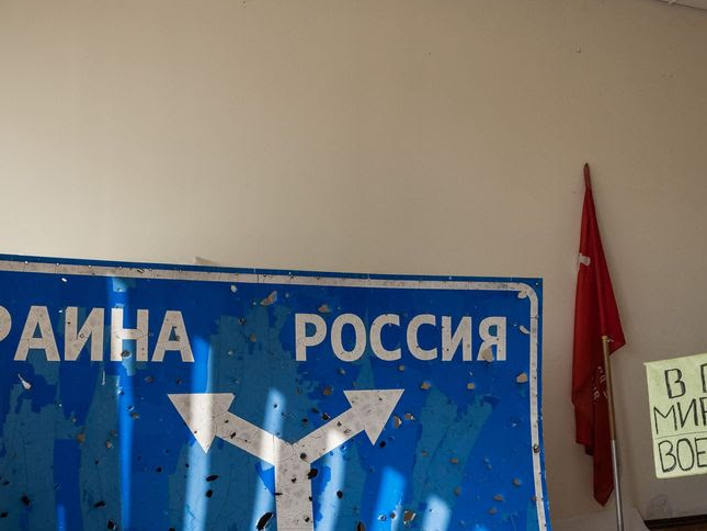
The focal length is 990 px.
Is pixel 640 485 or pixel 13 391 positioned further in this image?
pixel 640 485

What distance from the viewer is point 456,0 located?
175 inches

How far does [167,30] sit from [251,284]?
1.32 metres

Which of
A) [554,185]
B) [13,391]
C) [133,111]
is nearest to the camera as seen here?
[13,391]

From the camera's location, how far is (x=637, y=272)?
476 cm

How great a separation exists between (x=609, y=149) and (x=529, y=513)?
2.15 m

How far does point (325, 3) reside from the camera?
4185 millimetres

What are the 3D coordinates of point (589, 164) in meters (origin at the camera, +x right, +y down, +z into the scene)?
(1.12, -0.48, 4.66)

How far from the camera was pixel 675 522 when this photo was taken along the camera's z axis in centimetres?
469

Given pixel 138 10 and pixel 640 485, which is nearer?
pixel 138 10

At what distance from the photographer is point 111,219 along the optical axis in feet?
12.2

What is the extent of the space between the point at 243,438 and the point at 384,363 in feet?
1.70

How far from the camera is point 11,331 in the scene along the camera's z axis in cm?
277

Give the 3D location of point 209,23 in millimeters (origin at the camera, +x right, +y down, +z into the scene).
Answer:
(-551, -932, 3960)

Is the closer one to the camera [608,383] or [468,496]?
[468,496]

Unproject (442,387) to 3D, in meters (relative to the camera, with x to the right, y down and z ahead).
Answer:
(0.29, 0.40, 3.21)

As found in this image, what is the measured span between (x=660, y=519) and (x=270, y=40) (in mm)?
2869

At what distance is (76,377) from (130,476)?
317 mm

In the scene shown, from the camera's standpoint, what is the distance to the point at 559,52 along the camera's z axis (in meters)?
4.64

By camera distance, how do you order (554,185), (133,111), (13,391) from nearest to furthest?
(13,391)
(133,111)
(554,185)

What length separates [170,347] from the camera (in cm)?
293

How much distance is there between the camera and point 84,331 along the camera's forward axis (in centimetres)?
284

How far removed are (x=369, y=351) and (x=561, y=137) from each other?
1.92 metres
